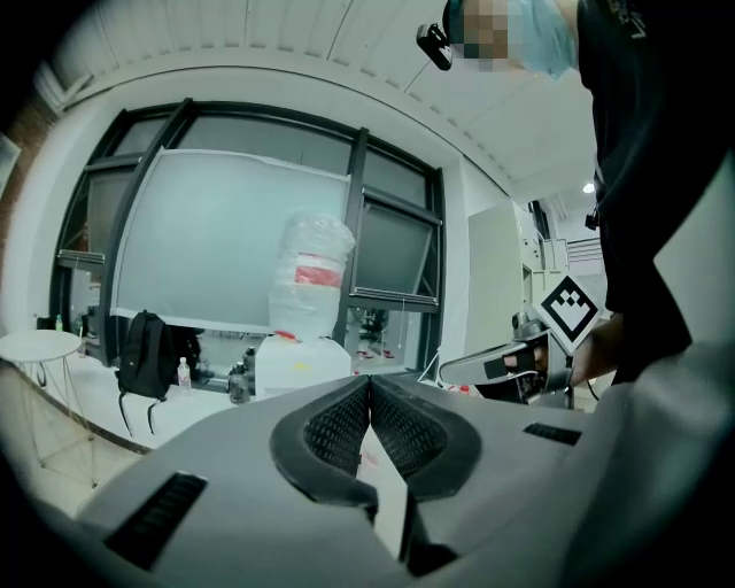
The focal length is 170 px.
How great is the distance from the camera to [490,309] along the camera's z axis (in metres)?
1.17

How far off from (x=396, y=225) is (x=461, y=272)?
754 mm

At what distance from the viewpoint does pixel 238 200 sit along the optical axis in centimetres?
108.7

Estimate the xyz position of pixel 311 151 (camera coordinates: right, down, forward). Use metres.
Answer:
(-0.577, -1.409, 1.383)

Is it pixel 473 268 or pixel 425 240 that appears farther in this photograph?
pixel 425 240

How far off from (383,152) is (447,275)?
4.999 ft

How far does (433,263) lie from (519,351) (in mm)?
1694

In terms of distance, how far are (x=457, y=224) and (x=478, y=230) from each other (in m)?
0.25

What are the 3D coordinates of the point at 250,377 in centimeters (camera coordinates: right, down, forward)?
(-87.7, 62.1, 105.6)

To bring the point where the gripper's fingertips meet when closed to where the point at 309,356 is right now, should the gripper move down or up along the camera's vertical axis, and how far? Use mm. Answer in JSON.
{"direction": "down", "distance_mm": 171}

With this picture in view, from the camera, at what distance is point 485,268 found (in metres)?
1.25

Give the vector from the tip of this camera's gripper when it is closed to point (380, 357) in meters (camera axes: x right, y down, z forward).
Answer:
(0.101, 0.617, 1.618)

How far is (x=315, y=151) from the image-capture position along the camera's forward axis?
1398 millimetres

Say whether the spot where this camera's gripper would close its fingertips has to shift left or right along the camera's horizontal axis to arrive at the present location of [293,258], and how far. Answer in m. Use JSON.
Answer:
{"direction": "left", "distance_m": 0.285}

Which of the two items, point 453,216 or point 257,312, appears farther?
point 453,216

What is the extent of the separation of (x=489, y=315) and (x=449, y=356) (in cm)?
52.3

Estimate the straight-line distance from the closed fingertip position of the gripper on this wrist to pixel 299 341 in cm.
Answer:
59.5

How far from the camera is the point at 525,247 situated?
102.2cm

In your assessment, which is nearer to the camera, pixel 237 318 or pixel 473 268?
pixel 237 318

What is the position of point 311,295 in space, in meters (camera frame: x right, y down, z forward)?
(-0.218, 0.010, 0.627)

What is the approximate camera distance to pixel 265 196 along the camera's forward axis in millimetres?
1178

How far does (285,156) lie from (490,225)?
1940 mm

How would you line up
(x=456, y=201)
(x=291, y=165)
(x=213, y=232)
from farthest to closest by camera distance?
(x=456, y=201) > (x=291, y=165) > (x=213, y=232)

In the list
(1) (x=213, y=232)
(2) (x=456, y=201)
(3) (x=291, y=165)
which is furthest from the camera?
(2) (x=456, y=201)

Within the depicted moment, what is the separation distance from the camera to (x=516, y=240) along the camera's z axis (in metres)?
1.02

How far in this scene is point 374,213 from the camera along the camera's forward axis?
4.988 feet

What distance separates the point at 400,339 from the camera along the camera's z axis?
1.81m
